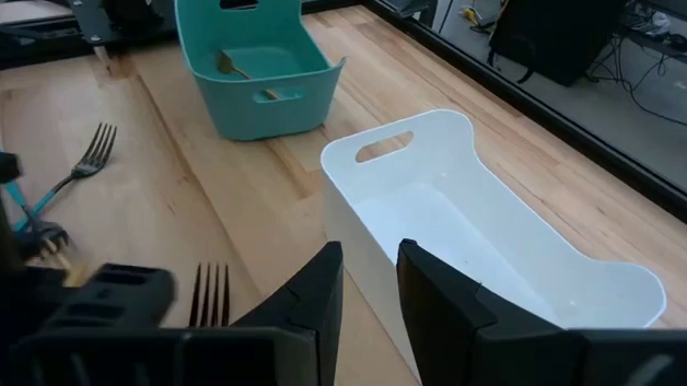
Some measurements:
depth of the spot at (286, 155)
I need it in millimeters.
357
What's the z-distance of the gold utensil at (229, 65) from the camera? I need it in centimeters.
43.9
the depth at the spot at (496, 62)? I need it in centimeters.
223.9
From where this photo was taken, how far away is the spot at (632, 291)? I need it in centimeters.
22.1
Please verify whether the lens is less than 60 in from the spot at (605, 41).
no
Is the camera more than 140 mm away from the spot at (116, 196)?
yes
